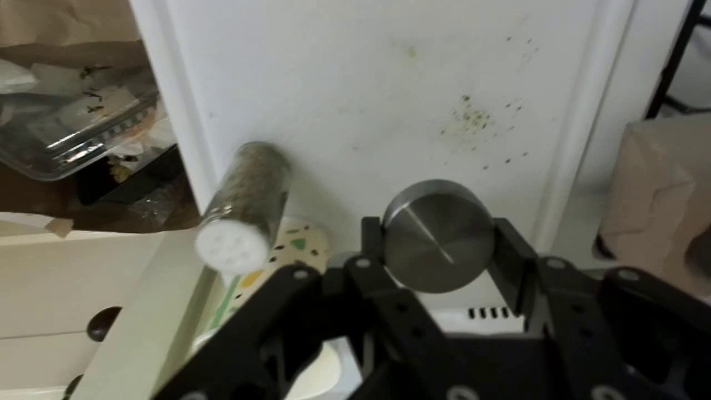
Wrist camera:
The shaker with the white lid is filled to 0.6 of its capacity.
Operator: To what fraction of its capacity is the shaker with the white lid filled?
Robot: The shaker with the white lid is filled to 0.6 of its capacity.
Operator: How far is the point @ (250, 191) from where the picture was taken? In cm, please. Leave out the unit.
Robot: 23.4
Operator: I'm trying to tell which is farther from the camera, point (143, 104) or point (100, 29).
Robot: point (143, 104)
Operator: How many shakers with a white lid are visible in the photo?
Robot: One shaker.
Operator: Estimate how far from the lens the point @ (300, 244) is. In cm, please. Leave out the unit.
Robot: 29.6
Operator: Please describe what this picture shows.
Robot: A black gripper holds a round, silver-topped object over a white surface scattered with small specks, beside a seasoning shaker with a white lid, a container of discarded packaging and a cardboard-coloured box.
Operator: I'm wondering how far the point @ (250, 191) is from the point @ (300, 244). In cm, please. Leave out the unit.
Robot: 7.4
